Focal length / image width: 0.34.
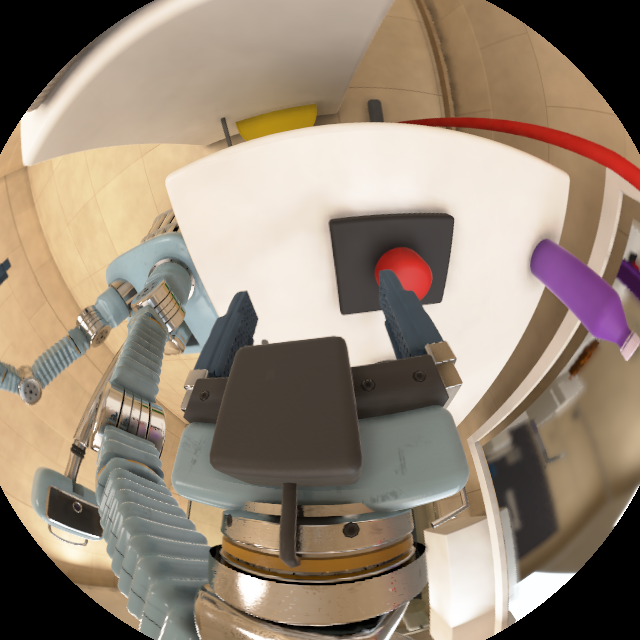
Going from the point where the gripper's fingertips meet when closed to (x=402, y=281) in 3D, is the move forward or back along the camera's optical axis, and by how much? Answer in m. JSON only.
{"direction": "forward", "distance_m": 0.023}

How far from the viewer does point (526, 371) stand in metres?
0.55

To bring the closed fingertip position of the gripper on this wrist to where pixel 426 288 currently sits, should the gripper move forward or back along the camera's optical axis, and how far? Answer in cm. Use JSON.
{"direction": "forward", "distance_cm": 2.7}

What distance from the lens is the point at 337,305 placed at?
262 millimetres

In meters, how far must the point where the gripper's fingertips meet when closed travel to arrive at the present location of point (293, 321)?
0.12

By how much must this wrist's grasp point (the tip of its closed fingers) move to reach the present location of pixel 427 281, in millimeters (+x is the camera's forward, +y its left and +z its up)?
(22, -102, 17)

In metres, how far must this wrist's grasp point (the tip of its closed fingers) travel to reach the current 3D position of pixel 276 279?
0.10

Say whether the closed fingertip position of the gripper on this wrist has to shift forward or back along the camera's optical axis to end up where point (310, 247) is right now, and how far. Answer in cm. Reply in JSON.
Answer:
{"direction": "forward", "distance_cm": 5.7}

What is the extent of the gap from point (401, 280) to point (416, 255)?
29 millimetres

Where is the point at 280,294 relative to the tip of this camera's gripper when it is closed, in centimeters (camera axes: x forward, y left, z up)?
(9.3, 4.2, 1.2)

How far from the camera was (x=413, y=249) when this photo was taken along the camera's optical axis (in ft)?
0.65

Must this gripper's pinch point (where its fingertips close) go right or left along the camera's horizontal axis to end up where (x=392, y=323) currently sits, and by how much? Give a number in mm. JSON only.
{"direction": "right", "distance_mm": 48}

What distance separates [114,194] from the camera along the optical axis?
27.91 inches

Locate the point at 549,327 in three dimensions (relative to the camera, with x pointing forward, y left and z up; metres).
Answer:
(0.432, -0.766, -0.025)

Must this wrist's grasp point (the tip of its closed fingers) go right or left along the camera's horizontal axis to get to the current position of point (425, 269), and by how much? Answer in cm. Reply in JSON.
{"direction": "right", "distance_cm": 9.7}

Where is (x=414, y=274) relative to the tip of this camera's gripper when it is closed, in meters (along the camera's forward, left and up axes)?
(0.018, -0.087, 0.022)

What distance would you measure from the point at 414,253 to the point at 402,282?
0.103ft

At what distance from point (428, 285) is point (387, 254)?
4.8cm

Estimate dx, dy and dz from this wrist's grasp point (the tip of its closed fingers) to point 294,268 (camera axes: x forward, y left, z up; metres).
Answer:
(0.072, 0.024, 0.038)

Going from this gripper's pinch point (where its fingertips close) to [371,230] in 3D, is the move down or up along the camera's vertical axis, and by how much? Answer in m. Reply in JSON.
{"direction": "up", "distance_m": 0.065}
